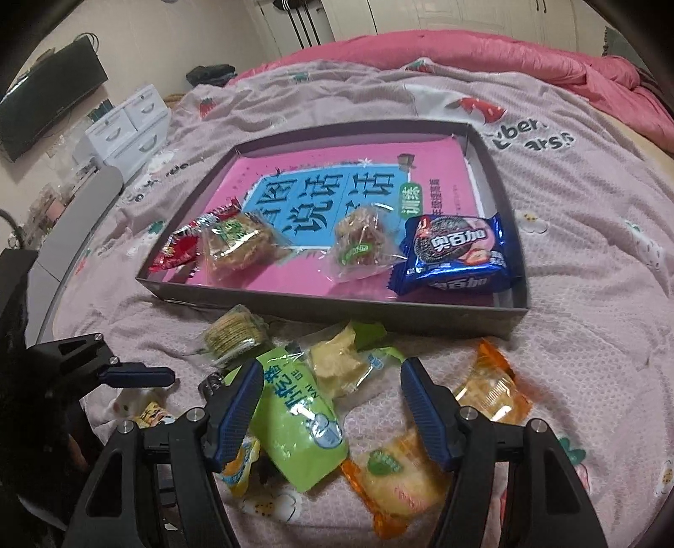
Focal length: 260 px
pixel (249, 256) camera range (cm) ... 17.9
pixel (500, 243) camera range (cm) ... 13.0
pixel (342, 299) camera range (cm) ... 12.8
